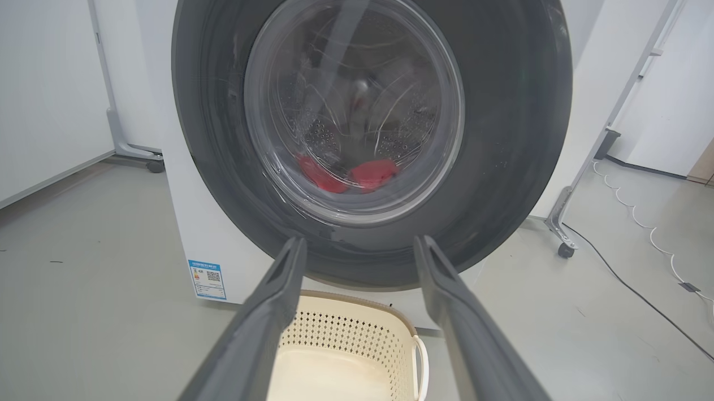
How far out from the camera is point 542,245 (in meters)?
1.014

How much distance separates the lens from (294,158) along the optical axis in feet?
1.449

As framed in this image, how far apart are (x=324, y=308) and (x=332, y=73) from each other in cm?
38.6

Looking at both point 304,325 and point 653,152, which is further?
point 653,152

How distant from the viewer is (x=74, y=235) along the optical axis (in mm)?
670

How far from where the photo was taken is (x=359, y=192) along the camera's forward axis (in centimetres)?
45.6

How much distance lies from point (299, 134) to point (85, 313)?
55.0 centimetres

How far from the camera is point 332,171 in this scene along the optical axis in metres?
0.466

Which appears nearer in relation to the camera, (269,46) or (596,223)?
(269,46)

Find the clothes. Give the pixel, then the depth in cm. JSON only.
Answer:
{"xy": [373, 172], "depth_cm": 46.3}

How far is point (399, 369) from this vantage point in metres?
0.471

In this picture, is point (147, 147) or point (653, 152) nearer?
point (147, 147)

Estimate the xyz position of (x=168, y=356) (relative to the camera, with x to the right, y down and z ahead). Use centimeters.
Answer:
(-33.4, 27.6, 47.9)

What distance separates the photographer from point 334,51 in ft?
1.214

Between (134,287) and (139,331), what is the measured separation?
0.118m

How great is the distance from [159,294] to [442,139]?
64.6cm

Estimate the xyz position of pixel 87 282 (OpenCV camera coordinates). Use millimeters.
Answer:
(-582, 177, 570)

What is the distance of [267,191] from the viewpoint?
41.6cm
